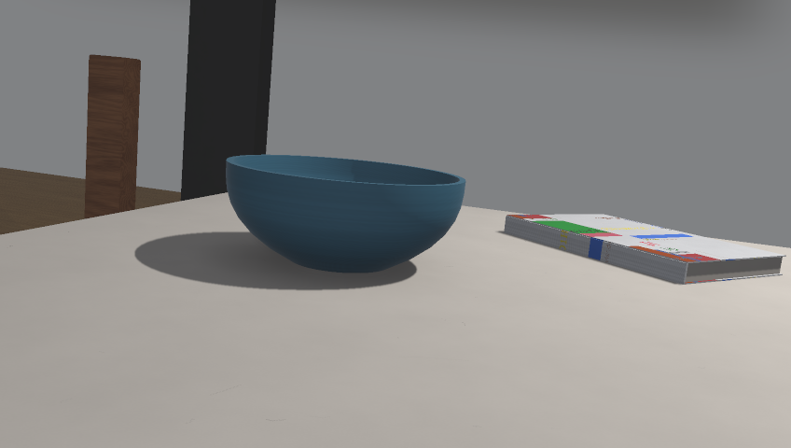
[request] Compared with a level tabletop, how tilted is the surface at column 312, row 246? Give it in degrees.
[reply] 47°
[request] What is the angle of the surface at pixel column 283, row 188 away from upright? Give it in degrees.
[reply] 3°
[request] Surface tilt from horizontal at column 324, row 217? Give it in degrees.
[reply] 73°
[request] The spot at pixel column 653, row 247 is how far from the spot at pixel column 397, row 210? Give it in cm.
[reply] 26cm
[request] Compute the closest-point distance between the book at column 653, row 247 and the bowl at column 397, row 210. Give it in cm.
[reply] 15cm
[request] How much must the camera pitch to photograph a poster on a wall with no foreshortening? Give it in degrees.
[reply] 9°
